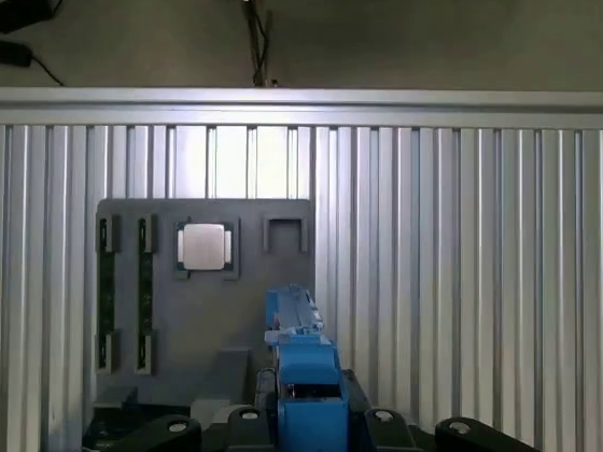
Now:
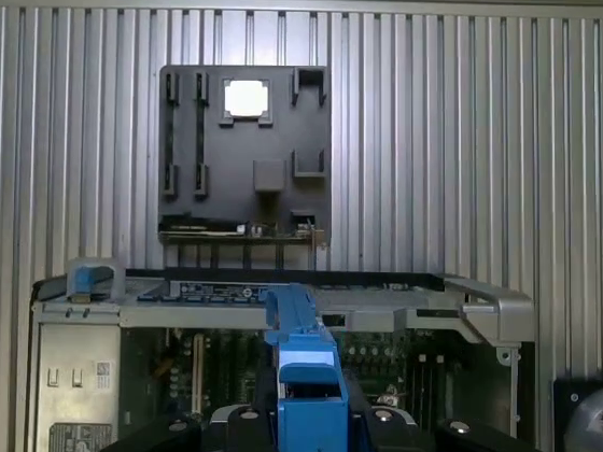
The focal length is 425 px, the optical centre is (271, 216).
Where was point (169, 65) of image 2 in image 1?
[110, 198]
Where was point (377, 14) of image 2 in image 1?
[374, 127]
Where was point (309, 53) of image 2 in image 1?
[287, 179]
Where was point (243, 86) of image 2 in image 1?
[201, 232]
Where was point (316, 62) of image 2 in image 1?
[295, 192]
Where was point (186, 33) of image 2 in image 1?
[132, 156]
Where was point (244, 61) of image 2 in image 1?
[205, 192]
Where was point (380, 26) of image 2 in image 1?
[378, 143]
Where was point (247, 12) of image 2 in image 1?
[207, 127]
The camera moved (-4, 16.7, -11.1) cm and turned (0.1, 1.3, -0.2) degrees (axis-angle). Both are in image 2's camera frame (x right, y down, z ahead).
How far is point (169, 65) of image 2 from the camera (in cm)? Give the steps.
Same point in image 1: (110, 198)
Lens distortion: small
With the camera's turn undone = (110, 198) rotated by (-0.1, -1.3, 0.2) degrees = (99, 198)
Shift in y = 198 - 65 = 133 px
Pixels from centre = 198 - 216 = -18 px
Depth = (focal length * move down - pixels from centre * move ahead) / shift = (425 * 16.7 - (-18) * (-11.1)) / 133 = (7097.5 - 199.8) / 133 = 6897.7 / 133 = 51.9 cm
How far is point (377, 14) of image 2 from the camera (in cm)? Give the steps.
Same point in image 1: (374, 127)
Lens distortion: small
With the camera's turn undone = (374, 127) rotated by (-0.1, -1.3, 0.2) degrees = (364, 129)
Shift in y = 129 - 14 = 115 px
Pixels from centre = 129 - 216 = -87 px
Depth = (focal length * move down - pixels from centre * move ahead) / shift = (425 * 16.7 - (-87) * (-11.1)) / 115 = (7097.5 - 965.7) / 115 = 6131.8 / 115 = 53.3 cm
